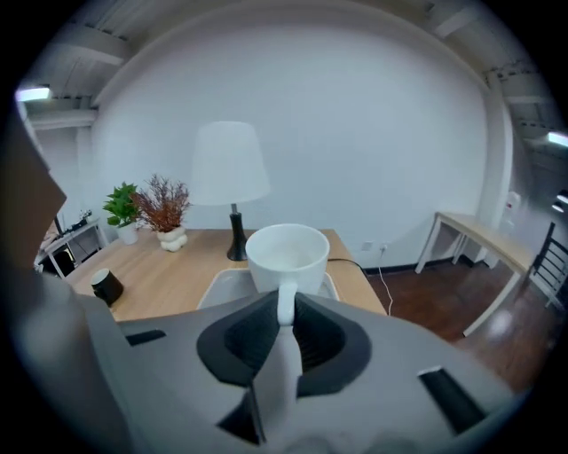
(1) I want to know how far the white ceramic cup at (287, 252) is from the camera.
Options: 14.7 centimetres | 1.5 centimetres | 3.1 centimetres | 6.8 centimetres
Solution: 14.7 centimetres
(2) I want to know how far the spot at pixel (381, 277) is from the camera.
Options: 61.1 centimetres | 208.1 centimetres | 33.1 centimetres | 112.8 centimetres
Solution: 112.8 centimetres
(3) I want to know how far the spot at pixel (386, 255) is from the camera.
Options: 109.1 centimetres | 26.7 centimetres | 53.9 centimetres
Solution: 109.1 centimetres
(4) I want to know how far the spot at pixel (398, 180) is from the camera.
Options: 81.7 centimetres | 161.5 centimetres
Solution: 81.7 centimetres
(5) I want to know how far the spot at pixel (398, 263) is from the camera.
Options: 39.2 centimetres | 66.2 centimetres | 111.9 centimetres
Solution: 111.9 centimetres
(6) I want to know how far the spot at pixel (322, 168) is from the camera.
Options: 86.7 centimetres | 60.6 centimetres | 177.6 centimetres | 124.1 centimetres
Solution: 86.7 centimetres
